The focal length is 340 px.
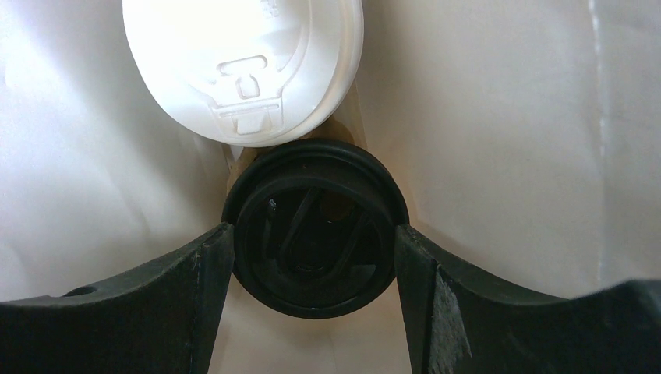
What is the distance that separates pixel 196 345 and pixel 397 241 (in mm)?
82

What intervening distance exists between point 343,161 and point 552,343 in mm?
103

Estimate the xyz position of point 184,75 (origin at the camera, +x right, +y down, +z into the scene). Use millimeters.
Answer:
(-53, -41, 121)

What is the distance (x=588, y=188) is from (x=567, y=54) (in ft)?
0.243

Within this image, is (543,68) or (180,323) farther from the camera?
(543,68)

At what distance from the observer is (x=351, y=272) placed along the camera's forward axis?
0.150 meters

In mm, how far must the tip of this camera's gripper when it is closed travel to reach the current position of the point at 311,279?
22

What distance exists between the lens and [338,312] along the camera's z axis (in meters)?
0.152

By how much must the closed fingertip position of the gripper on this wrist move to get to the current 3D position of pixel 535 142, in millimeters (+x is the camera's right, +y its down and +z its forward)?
(117, -43, 30)

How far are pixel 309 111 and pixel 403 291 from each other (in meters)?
0.077

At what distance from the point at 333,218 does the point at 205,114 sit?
2.58 inches

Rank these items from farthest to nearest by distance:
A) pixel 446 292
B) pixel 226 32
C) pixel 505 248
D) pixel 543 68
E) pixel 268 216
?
pixel 505 248
pixel 543 68
pixel 268 216
pixel 226 32
pixel 446 292

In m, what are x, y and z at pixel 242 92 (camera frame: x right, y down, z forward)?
(-0.032, -0.036, 0.123)

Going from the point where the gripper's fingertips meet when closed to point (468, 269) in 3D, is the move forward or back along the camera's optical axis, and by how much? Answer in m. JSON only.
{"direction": "back", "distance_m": 0.056}

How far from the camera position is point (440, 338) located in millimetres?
89

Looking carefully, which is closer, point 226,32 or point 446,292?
point 446,292

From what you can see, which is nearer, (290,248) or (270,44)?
(270,44)

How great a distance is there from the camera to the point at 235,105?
12.5 cm

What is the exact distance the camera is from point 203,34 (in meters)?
0.115

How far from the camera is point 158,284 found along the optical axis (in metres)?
0.082

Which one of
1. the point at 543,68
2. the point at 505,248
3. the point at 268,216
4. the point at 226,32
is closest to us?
the point at 226,32

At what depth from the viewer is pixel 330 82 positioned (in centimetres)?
11.9

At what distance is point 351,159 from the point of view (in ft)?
0.465

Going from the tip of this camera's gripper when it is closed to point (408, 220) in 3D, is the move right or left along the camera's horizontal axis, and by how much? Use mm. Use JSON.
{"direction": "right", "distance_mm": 41}

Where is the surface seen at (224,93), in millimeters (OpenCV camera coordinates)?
(-39, -36, 123)

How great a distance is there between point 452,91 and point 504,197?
66mm

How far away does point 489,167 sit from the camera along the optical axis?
18.2 cm
